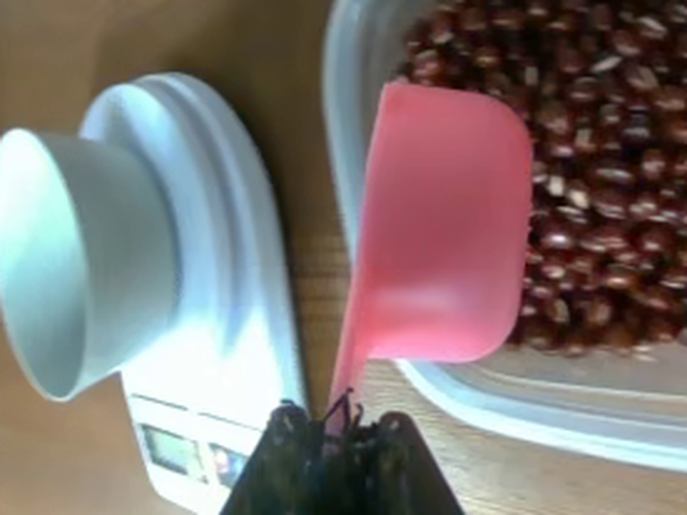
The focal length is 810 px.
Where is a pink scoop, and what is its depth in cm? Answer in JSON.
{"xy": [446, 210], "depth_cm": 11.0}
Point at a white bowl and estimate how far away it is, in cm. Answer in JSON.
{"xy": [75, 205], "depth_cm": 31.2}
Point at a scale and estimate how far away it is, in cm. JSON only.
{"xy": [207, 381], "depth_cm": 37.5}
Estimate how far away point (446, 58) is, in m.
0.196
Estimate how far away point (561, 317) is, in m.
0.185
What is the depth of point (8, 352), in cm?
68.1
